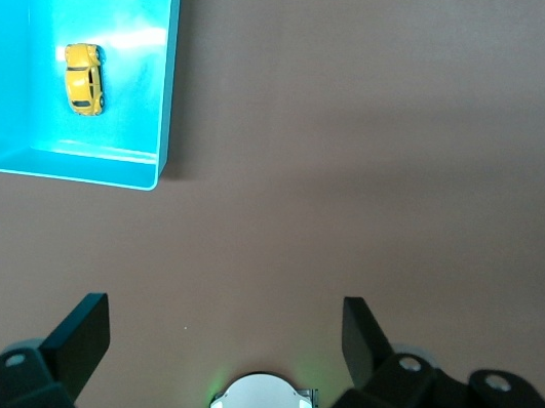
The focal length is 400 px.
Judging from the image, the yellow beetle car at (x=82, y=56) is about 4.1 inches long.
